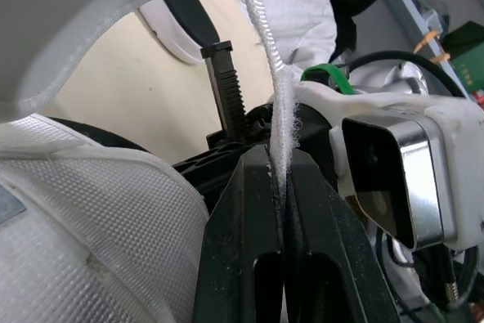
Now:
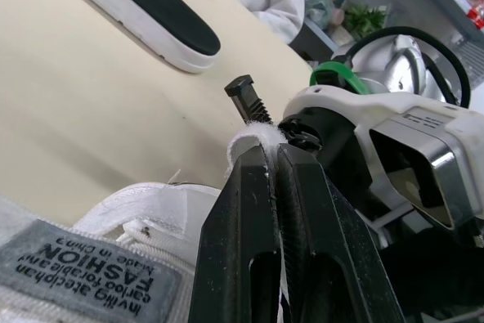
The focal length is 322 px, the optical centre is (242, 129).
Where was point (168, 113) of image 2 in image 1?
[135, 76]
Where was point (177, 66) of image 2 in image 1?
[167, 47]
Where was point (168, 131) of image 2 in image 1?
[127, 90]
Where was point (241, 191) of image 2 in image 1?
on the gripper
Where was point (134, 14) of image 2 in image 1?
out of view
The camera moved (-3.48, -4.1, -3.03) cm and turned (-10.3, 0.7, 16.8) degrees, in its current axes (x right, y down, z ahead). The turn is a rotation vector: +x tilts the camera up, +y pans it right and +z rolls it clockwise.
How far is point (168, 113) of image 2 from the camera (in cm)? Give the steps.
Match in image 1: (135, 76)
Lens distortion: small
With the camera's turn undone = (135, 76) rotated by (10.3, -0.7, -16.8) degrees = (107, 51)
Parallax in y = 51 − 113 = -62 px
Pixels from centre = 51 − 129 = -78 px
Depth = (focal length × move down − pixels from centre × move ahead) / parallax = (322 × (-4.1) − (-78) × (-3.03)) / (-62) = (-1320.2 − 236.34) / (-62) = -1556.54 / (-62) = 25.1 cm
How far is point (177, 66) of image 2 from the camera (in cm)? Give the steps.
Match in image 1: (167, 47)
Lens distortion: small
With the camera's turn undone = (167, 47) rotated by (10.3, -0.7, -16.8) degrees = (128, 10)
Parallax in y = 10 − 66 = -56 px
Pixels from centre = 10 − 129 = -119 px
Depth = (focal length × move down − pixels from centre × move ahead) / parallax = (322 × (-4.1) − (-119) × (-3.03)) / (-56) = (-1320.2 − 360.57) / (-56) = -1680.77 / (-56) = 30.0 cm
